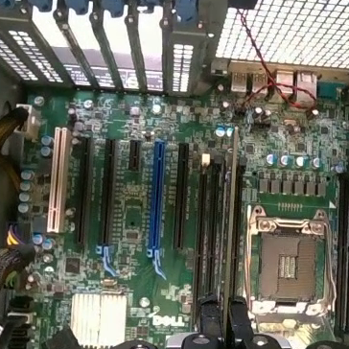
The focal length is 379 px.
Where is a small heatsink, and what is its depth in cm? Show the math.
Position in the image: (99, 318)
Edge pixels: (71, 320), (126, 320)
Apparent span = 126 - 71 = 55 px
True span ≈ 4.3 cm
Distance from the camera = focal length * true span / apparent span = 379 * 4.3 / 55 = 29.6 cm
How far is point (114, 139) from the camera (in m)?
0.312
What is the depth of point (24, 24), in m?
0.219
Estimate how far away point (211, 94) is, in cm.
33.0
